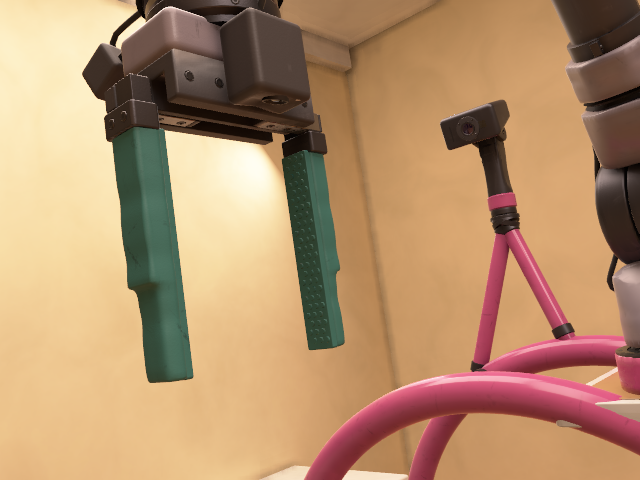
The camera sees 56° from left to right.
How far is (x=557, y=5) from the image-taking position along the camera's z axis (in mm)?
585

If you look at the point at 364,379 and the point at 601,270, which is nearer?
the point at 601,270

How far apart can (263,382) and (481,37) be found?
6.834 feet

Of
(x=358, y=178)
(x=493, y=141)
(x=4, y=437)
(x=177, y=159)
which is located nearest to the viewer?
(x=493, y=141)

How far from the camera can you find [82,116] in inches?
93.36

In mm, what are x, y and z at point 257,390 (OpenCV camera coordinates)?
(-287, 692, 2750)

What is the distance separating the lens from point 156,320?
0.227m

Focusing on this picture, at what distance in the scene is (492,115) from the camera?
0.984m

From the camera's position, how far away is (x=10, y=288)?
2049 mm

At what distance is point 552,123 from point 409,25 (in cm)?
105.8

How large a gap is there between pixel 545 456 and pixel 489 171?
2.345 m

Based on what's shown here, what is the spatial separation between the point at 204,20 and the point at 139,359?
2.269 meters

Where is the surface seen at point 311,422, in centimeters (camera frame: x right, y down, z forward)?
(-4.2, 90.3, 296.0)

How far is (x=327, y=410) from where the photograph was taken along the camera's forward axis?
10.032ft

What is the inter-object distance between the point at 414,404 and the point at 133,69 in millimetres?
588

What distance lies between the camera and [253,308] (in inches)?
111.32

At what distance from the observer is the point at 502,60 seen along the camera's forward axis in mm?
3060

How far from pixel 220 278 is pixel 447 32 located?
1830 millimetres

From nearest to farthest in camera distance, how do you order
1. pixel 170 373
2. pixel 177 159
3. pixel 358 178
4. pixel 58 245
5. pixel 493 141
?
pixel 170 373, pixel 493 141, pixel 58 245, pixel 177 159, pixel 358 178

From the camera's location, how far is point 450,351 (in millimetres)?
3268

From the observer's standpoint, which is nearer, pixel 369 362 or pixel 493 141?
pixel 493 141

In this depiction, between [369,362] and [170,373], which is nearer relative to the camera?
[170,373]

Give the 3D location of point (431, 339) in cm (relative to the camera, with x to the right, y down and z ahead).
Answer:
(62.4, 55.7, 334.8)
